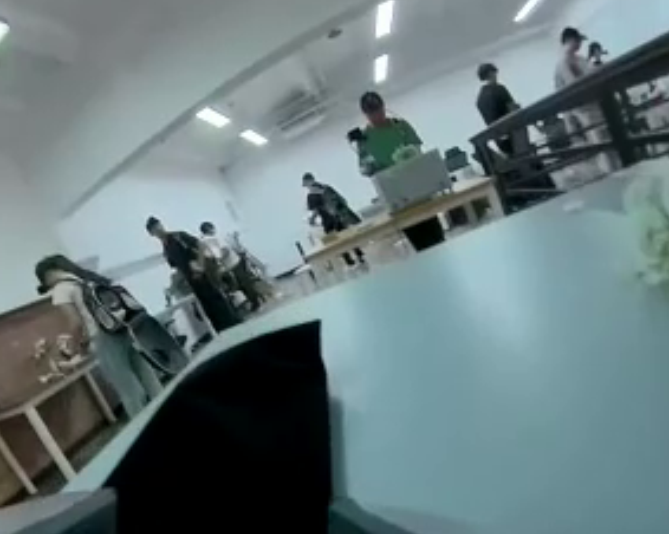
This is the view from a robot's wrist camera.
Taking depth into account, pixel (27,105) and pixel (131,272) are 2.2 meters apart.
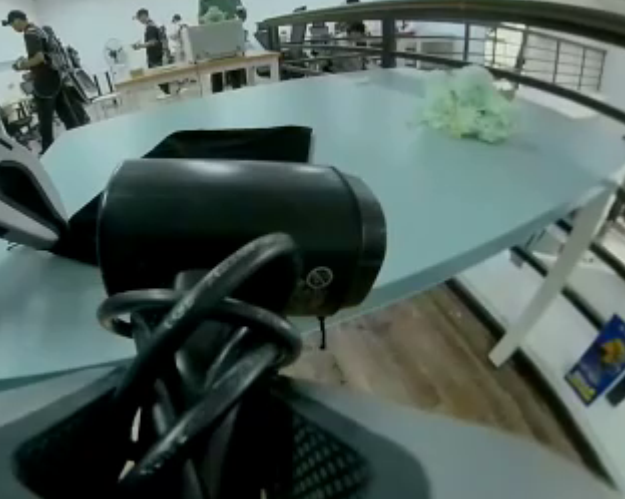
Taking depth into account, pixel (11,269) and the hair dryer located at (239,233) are 0.3 meters apart.
